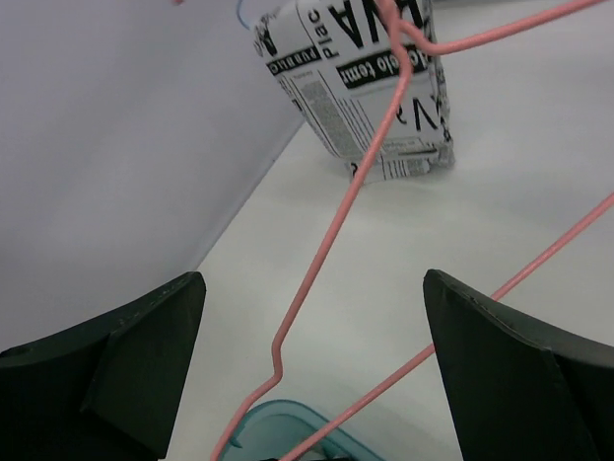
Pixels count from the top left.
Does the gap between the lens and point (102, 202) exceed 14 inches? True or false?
true
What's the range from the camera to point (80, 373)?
about 0.073 metres
